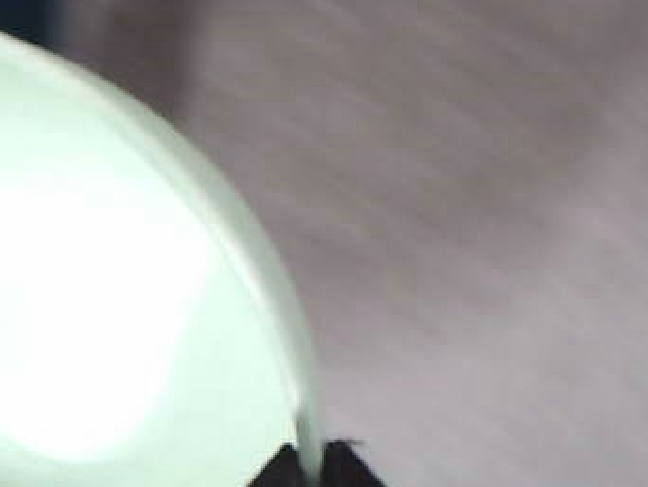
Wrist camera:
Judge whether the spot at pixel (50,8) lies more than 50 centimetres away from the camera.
No
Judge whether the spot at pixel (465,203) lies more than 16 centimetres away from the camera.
Yes
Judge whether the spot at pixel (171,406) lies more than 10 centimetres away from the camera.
Yes
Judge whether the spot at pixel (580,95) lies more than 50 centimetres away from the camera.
No
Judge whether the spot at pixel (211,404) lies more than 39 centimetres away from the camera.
No
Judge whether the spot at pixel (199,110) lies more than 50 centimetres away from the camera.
No
